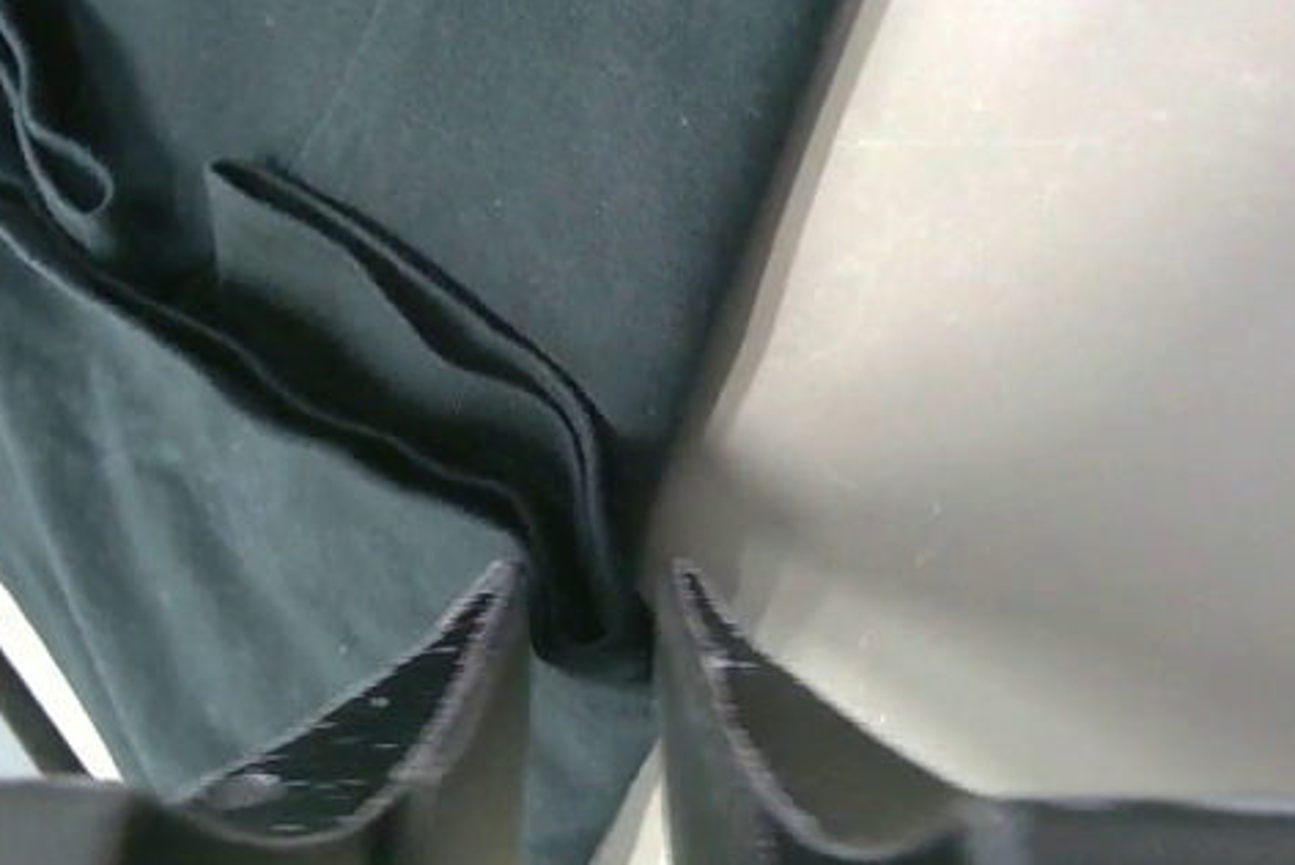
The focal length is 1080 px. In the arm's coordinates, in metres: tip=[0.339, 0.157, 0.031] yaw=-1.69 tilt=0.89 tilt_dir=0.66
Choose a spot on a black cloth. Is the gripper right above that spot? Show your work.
Black cloth: pixel (333, 122)
Going straight down, the gripper lands at: (618, 579)
Offset right in the picture ≈ -0.057 m
Offset up in the picture ≈ 0.062 m
Picture right, in the arm's axes = (cos(yaw), sin(yaw)) = (cos(-1.69), sin(-1.69)) = (-0.119, -0.993)
Picture up, in the arm's axes = (-sin(yaw), cos(yaw)) = (0.993, -0.119)
Move = offset right * picture right + offset up * picture up = -0.057 * (-0.119, -0.993) + 0.062 * (0.993, -0.119) = (0.068, 0.049) m
New position = tip + move = (0.339, 0.157) + (0.068, 0.049) = (0.407, 0.206) m
Length of the move = sqrt(0.068^2 + 0.049^2) = 0.084 m
Lined up (within 0.02 m)? 0.084 >= 0.02, so no
